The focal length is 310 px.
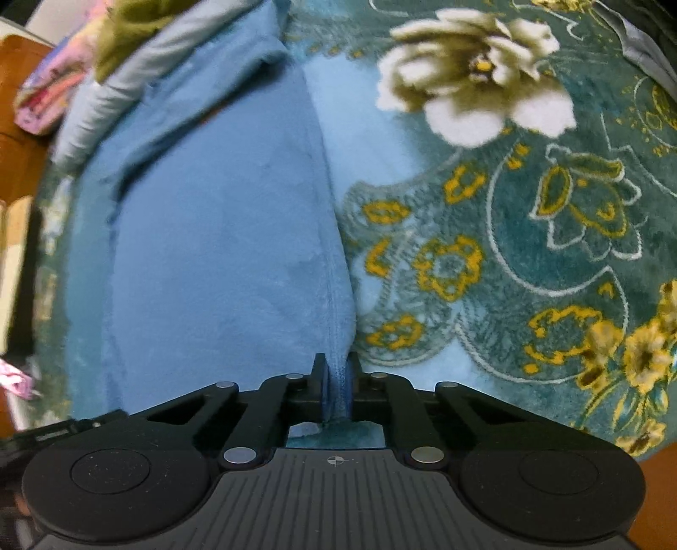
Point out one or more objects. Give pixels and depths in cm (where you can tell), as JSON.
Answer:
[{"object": "garment", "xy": [211, 253], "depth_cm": 24.2}, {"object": "blanket", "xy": [528, 236], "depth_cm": 14.9}, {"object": "olive cloth", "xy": [126, 30]}]

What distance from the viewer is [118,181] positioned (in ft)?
1.075

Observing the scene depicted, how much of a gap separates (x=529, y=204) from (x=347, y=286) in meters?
0.117

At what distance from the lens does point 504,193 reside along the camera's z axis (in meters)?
0.156

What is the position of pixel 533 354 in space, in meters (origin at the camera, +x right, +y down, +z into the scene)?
(0.106, 0.035, 0.142)

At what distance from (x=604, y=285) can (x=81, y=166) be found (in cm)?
81.2

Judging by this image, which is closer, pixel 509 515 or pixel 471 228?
pixel 509 515

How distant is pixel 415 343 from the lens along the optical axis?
0.171 m

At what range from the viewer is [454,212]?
0.553 ft

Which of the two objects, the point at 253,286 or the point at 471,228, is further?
the point at 253,286

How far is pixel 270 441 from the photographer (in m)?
0.063

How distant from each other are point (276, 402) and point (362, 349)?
0.350ft

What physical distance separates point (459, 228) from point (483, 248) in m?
0.018

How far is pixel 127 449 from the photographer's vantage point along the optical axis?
0.160 feet

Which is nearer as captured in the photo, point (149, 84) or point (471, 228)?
point (471, 228)

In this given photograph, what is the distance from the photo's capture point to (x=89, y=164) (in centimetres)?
45.7

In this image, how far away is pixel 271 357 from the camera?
0.644ft

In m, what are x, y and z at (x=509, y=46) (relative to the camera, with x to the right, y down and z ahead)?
(0.132, -0.184, 0.159)
